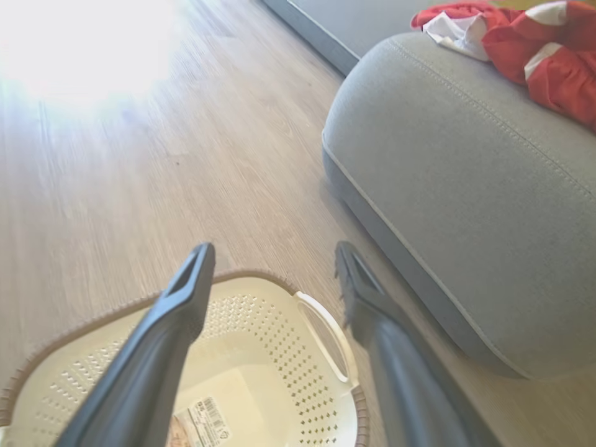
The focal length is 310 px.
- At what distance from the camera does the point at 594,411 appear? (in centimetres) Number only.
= 56.9
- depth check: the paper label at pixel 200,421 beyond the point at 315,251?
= No.
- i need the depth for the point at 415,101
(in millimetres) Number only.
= 449
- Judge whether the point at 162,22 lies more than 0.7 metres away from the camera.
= Yes.
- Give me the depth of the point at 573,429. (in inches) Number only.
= 21.0
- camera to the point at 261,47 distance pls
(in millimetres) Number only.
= 1109
